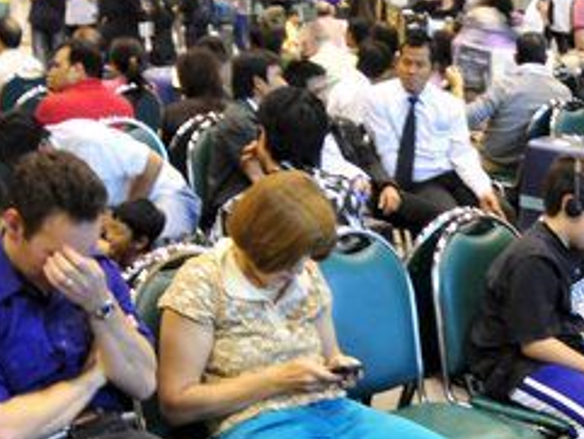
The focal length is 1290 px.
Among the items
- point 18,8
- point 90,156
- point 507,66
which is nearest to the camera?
point 90,156

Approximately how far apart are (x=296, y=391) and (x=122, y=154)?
1966 mm

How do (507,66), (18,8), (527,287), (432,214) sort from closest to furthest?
(527,287)
(432,214)
(507,66)
(18,8)

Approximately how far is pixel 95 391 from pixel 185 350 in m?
0.24

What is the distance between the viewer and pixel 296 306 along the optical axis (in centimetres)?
306

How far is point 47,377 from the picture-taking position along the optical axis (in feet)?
9.06

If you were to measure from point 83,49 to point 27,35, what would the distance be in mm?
11182

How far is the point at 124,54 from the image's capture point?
6833 mm

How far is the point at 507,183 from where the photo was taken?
7025 mm

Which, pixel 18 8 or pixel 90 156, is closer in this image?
pixel 90 156

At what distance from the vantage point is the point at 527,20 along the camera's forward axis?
44.5 feet

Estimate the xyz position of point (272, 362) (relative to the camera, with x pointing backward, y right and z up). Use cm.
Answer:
(-299, -4, -33)

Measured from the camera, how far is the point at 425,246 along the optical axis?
3698 mm

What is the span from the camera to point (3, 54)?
874cm

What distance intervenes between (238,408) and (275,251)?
37 cm

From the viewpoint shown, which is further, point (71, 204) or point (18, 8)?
point (18, 8)

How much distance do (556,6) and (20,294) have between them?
42.9ft

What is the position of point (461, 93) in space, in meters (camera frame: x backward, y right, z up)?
(-7.99, 1.05, 0.78)

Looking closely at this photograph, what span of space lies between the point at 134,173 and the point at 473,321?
63.7 inches

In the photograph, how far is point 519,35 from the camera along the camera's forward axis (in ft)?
28.7

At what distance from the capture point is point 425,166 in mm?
6021

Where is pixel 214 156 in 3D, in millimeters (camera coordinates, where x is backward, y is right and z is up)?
(-5272, -302, 249)

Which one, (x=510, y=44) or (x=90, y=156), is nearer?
(x=90, y=156)
